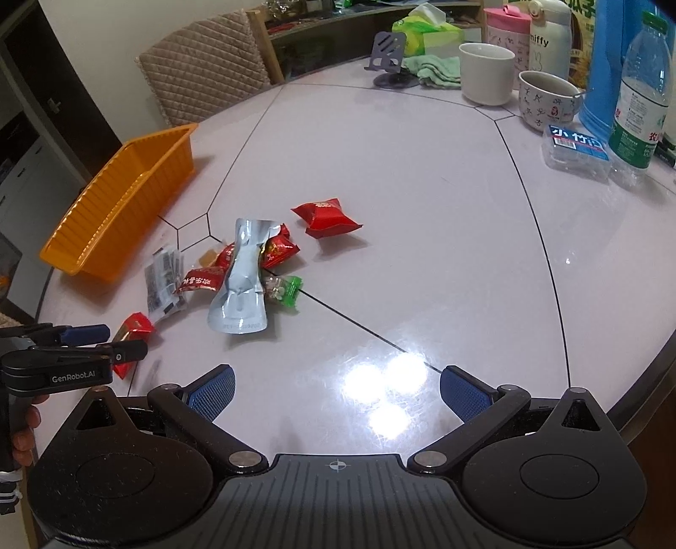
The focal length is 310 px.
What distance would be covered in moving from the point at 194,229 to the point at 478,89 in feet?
1.409

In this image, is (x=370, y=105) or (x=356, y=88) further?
(x=356, y=88)

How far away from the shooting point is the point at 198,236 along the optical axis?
1.117 feet

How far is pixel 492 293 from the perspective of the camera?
0.229 m

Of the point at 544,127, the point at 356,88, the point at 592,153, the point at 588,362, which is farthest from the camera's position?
the point at 356,88

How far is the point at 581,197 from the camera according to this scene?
0.256 meters

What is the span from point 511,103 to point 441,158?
0.675 feet

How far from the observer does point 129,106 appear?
99.2 centimetres

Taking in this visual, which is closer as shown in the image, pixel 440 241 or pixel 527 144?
pixel 440 241

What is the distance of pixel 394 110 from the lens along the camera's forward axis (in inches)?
15.71

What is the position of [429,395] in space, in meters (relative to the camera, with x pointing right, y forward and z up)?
(0.063, 0.202, -0.071)

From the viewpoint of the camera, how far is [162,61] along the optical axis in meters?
0.770

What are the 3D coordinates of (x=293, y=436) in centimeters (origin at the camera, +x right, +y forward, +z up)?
(-3.1, 20.7, -10.2)

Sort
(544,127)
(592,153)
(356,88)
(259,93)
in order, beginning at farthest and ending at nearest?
(259,93)
(356,88)
(544,127)
(592,153)

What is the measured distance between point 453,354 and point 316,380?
0.101 m

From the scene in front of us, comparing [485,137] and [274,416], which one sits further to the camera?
[485,137]

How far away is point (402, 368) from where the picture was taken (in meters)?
0.217

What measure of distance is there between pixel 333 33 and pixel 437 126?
119.3 cm

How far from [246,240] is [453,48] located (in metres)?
0.548

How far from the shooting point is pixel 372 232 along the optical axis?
0.286m

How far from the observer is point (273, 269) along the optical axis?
0.943 ft

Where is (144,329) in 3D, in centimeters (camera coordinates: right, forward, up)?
(-18.3, 25.8, -3.6)

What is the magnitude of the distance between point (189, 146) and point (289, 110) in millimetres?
179
